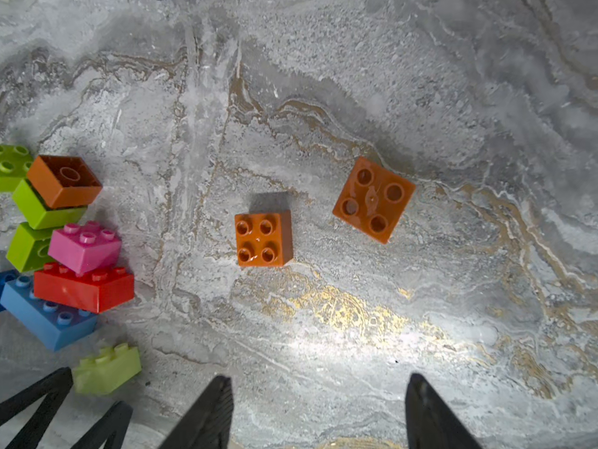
[request] width check, the orange brick at [375, 196] vs 2cm: is it wider
[1] Yes [2] No
[reply] 1
